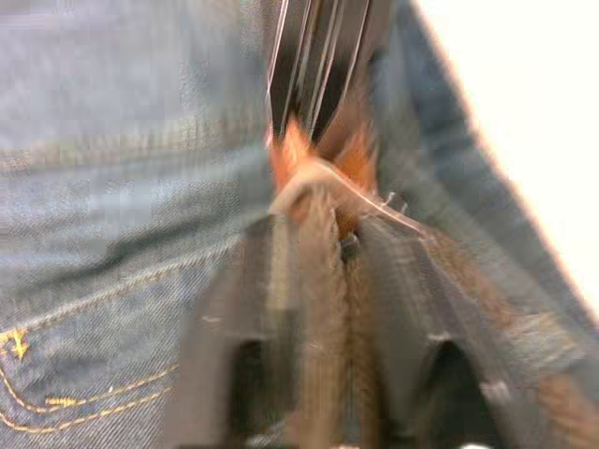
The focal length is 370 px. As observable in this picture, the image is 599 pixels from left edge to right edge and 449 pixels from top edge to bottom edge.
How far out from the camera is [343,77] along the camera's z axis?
3.72 inches

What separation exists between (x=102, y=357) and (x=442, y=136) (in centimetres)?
15.1

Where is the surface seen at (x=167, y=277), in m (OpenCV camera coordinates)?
(-0.045, 0.018, 0.126)

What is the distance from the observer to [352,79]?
0.095 meters

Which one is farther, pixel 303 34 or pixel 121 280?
pixel 121 280

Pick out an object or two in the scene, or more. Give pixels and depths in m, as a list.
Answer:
- brown strap (324,318): 0.068 m

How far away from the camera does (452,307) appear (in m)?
0.064

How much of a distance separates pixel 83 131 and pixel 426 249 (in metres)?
0.155

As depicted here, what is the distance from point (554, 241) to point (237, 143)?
0.127 meters

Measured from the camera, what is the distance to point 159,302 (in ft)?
0.402

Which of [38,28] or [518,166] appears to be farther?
[38,28]

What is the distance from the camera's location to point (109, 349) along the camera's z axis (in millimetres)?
117

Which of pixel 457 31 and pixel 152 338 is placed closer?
pixel 152 338

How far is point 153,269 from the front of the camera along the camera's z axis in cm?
12.8

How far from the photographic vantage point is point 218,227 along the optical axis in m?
0.135

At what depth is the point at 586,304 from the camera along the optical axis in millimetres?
124

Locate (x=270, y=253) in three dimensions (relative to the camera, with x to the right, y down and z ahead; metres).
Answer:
(-0.006, 0.006, 0.077)
